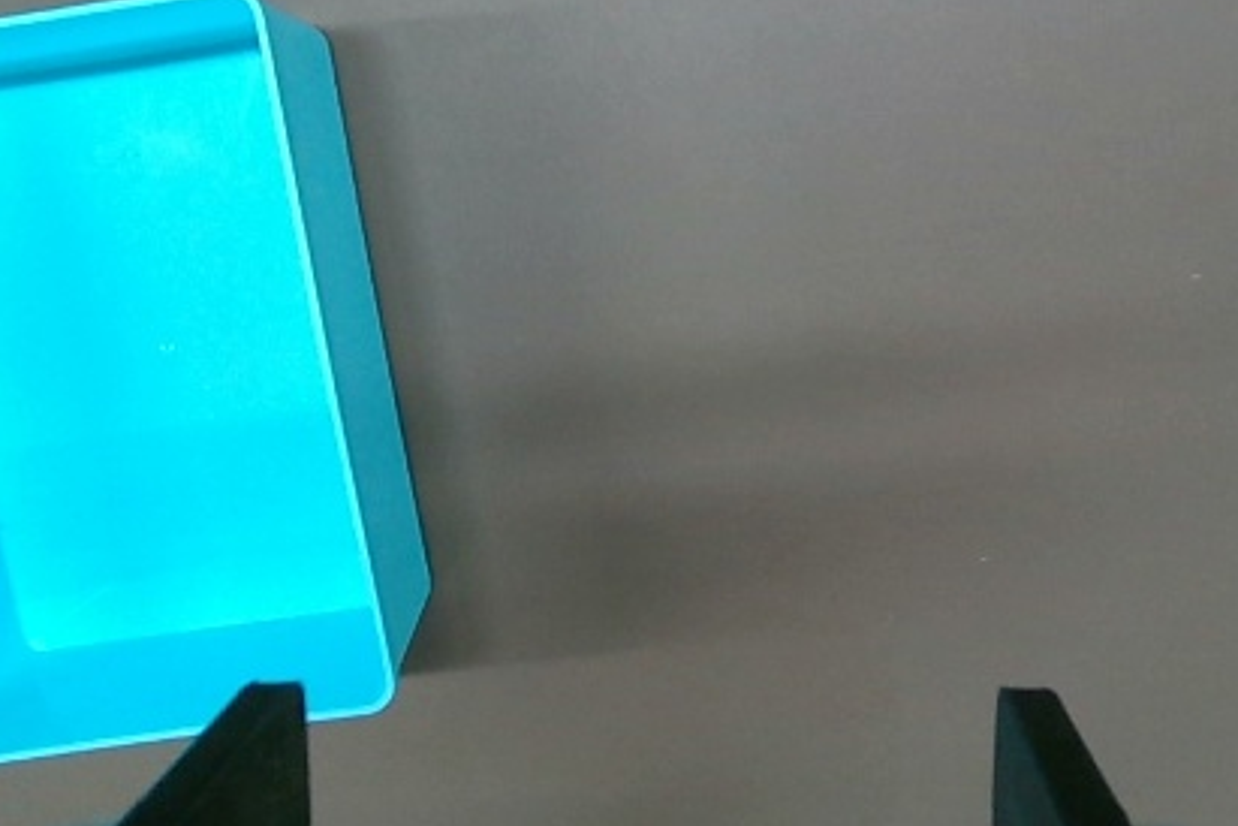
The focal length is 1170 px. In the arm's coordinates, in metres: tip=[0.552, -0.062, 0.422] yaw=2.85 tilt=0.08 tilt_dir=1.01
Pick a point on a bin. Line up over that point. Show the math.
Bin: at (362, 405)
Going straight down, the gripper lands at: (725, 254)
Error right in the picture ≈ -0.168 m
Error up in the picture ≈ -0.058 m
Picture right, in the arm's axes = (cos(yaw), sin(yaw)) = (cos(2.85), sin(2.85)) = (-0.958, 0.287)
Picture up, in the arm's axes = (-sin(yaw), cos(yaw)) = (-0.287, -0.958)
Move = error right * picture right + error up * picture up = -0.168 * (-0.958, 0.287) + (-0.058) * (-0.287, -0.958) = (0.178, 0.007) m
New position = tip + move = (0.552, -0.062) + (0.178, 0.007) = (0.730, -0.055) m
Distance to move = sqrt(0.178^2 + 0.007^2) = 0.178 m
Lined up to begin with (within 0.02 m)? 0.178 >= 0.02, so no
